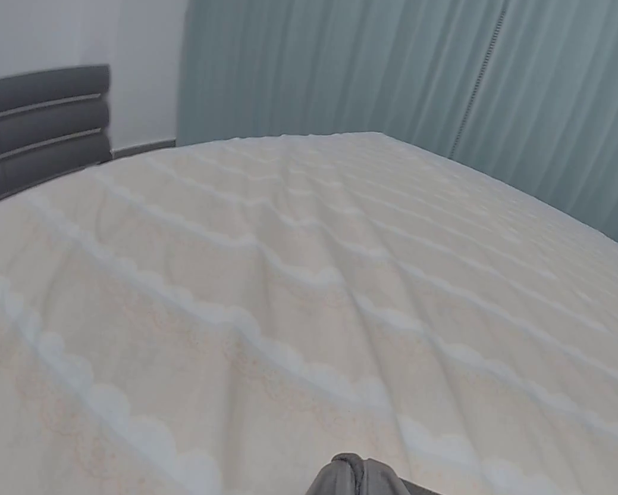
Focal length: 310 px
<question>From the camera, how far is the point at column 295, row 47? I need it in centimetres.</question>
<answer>149.8 cm</answer>
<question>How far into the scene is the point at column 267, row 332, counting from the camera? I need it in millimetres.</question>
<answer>173 mm</answer>
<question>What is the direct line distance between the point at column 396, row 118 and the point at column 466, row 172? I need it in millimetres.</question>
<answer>648 mm</answer>
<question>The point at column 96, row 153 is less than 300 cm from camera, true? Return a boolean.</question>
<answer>true</answer>
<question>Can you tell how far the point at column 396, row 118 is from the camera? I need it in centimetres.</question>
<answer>136.0 cm</answer>
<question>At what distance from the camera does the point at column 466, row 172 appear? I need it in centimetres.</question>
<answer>83.2 cm</answer>
